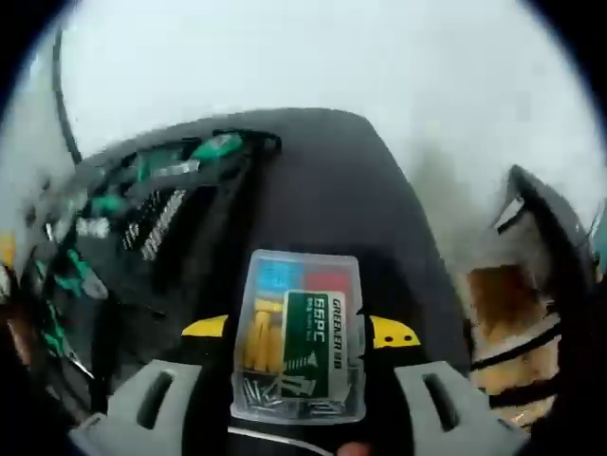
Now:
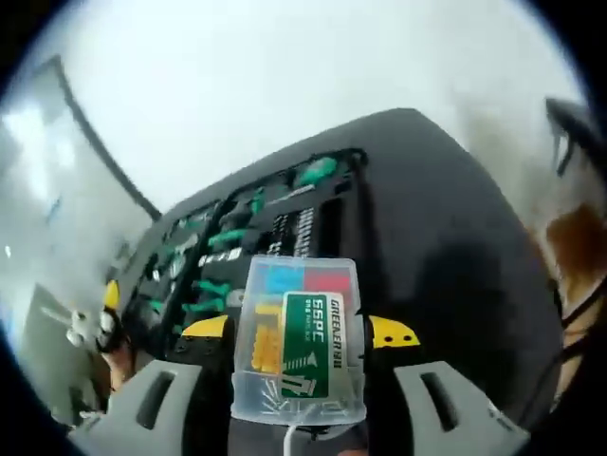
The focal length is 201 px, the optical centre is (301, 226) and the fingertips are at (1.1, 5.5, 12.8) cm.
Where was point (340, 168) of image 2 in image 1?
[241, 151]
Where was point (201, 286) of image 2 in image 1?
[72, 257]
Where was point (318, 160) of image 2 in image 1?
[224, 135]
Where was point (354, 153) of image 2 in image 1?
[268, 138]
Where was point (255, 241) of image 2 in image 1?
[121, 216]
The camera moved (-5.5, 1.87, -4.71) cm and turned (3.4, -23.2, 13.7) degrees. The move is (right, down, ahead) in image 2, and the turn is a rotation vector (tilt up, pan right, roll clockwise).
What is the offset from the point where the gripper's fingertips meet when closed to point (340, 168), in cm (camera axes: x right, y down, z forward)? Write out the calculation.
Same point in image 1: (241, 151)
Lens distortion: too large to triangulate
Estimated depth ≈ 28.7 cm
Right of the camera ≈ 5.9 cm
Down from the camera ≈ -8.7 cm
From the fingertips = (right, down, depth) - fingertips = (5.9, -8.7, 28.7) - (1.1, 5.5, 12.8) = (4.8, -14.2, 15.9) cm
Between the fingers? no
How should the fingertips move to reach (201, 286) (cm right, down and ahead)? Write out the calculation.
Same point in image 1: (72, 257)
Lens distortion: too large to triangulate
Estimated depth ≈ 25.6 cm
Right of the camera ≈ -14.5 cm
Down from the camera ≈ 8.6 cm
From the fingertips = (right, down, depth) - fingertips = (-14.5, 8.6, 25.6) - (1.1, 5.5, 12.8) = (-15.6, 3.1, 12.8) cm
Between the fingers? no
